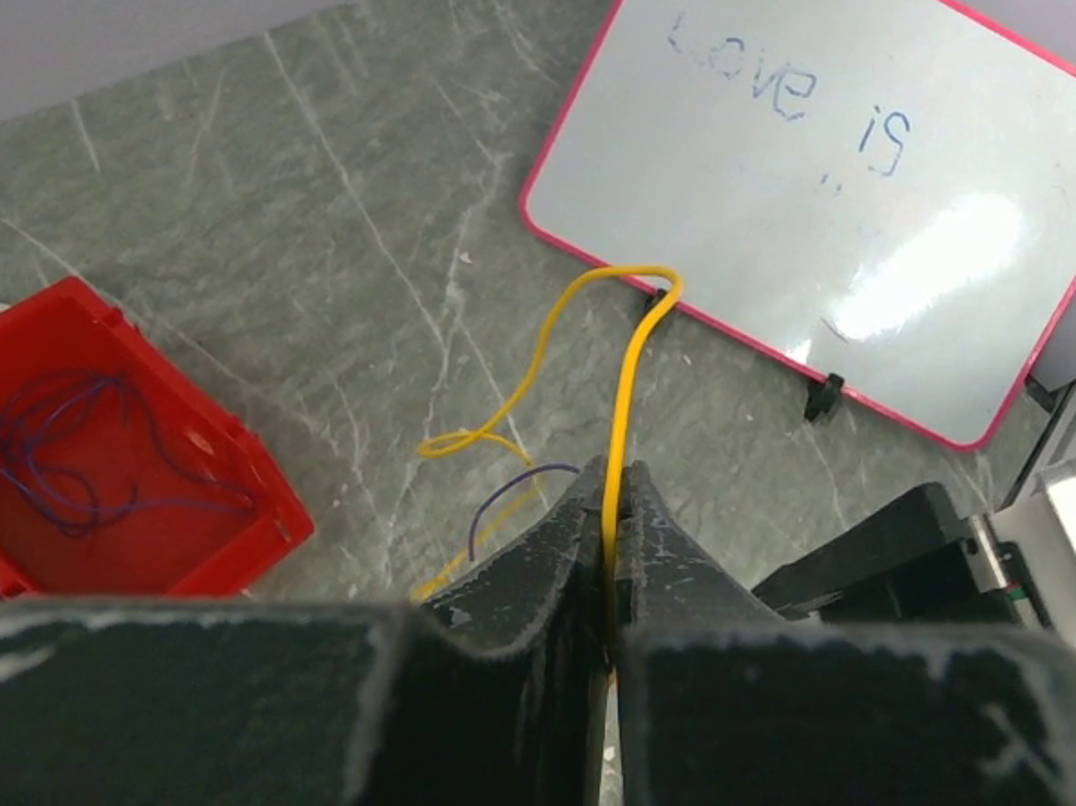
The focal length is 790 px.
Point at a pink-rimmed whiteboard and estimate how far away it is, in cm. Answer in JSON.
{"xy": [821, 145], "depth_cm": 59.6}
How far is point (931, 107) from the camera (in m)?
0.590
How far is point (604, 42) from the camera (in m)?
0.586
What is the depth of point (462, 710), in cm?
4.3
